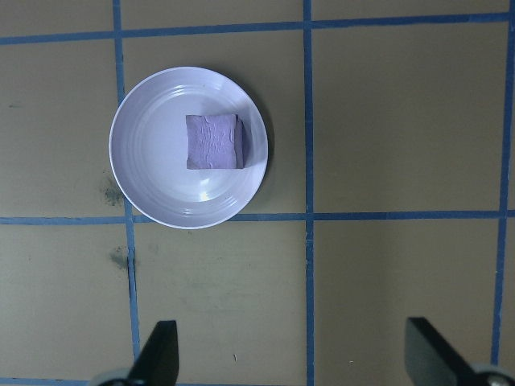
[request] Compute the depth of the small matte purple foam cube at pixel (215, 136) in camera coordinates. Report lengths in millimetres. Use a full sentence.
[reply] The small matte purple foam cube at pixel (215, 136) lies at roughly 416 mm from the camera.
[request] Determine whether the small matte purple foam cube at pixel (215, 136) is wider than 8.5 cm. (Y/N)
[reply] N
